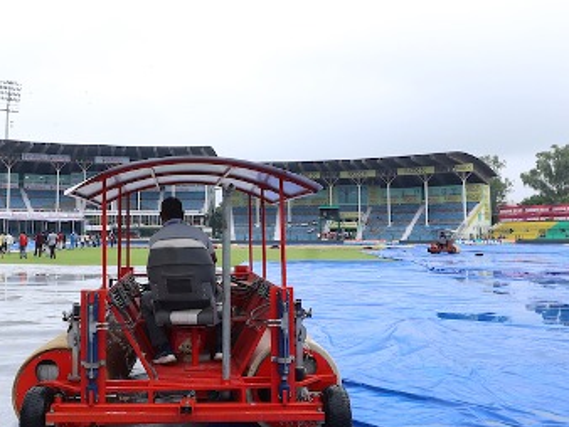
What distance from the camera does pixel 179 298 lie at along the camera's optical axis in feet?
13.0

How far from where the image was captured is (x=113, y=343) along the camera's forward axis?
4.25m

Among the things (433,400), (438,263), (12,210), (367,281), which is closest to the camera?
(433,400)

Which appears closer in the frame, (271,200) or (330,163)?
(271,200)

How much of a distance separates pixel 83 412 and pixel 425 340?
5100mm

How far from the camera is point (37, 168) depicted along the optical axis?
72.2 meters

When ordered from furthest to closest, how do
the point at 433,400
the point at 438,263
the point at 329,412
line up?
the point at 438,263 > the point at 433,400 > the point at 329,412

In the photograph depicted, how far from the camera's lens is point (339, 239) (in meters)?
67.8

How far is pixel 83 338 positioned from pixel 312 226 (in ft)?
230

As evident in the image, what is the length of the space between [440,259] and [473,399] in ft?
84.5

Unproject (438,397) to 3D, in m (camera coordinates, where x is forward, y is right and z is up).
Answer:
(4.88, 1.24, -1.51)

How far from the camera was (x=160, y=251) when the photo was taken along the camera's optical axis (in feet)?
12.9

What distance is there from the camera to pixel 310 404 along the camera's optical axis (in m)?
3.62

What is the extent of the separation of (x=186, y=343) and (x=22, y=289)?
10.4 metres

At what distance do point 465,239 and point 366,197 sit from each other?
16833 mm

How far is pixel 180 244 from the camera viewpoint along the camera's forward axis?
13.0ft

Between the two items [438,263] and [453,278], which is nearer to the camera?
[453,278]

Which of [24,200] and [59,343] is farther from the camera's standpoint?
[24,200]

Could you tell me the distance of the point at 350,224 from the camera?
242 ft

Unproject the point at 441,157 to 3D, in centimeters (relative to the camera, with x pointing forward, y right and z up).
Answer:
(7032, 1826, 665)

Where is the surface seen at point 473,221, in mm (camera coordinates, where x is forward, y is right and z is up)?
(69991, 21737, -894)

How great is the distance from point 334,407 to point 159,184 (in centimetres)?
246

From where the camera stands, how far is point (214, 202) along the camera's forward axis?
4942 millimetres
